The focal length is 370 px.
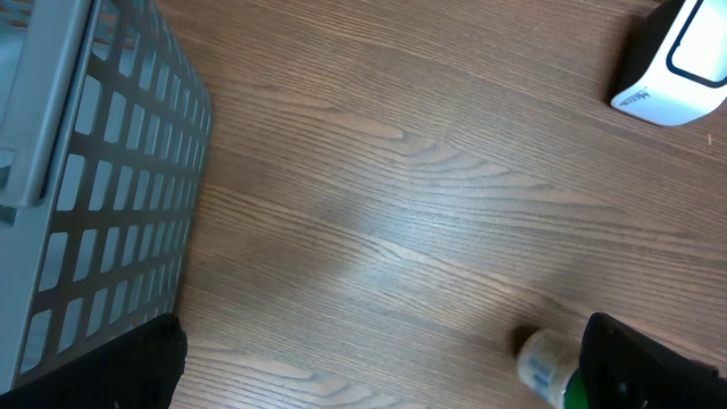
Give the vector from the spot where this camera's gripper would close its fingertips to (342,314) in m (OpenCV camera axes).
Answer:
(-0.024, 0.085, 0.308)

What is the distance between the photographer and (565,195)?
428mm

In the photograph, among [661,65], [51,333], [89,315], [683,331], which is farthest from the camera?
[683,331]

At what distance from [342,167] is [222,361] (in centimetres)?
24.6

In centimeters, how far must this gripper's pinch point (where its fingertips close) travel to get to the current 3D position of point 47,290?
14.1

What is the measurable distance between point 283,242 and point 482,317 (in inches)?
9.35

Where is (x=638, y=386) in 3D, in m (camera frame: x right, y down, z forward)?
(0.050, 0.033, 0.067)

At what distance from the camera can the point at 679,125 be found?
44.1 centimetres

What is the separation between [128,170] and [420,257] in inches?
11.53

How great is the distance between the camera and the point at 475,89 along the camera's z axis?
0.42 meters

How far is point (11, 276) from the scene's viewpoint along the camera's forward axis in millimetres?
128

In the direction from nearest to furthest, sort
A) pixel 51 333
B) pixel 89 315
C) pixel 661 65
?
pixel 51 333 < pixel 89 315 < pixel 661 65

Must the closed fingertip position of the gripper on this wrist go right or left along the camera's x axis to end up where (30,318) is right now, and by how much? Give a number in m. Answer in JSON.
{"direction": "left", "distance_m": 0.120}

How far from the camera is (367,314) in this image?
0.41 metres

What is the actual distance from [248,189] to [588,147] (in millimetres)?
395

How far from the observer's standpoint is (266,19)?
1.334 feet

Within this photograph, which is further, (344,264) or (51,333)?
(344,264)

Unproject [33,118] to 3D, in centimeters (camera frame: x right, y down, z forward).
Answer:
(-11.3, -2.9, 12.4)

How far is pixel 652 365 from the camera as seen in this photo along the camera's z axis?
64mm

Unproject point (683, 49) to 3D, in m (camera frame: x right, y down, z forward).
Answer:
(0.318, -0.156, 0.366)

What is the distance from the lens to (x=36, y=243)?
0.13 metres

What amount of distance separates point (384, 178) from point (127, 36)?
274 mm

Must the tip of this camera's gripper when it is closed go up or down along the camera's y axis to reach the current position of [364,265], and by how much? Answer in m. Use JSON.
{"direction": "down", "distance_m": 0.032}

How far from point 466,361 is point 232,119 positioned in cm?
37.3

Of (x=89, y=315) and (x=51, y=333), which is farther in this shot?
(x=89, y=315)

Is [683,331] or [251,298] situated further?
[683,331]

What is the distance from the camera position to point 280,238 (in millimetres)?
401
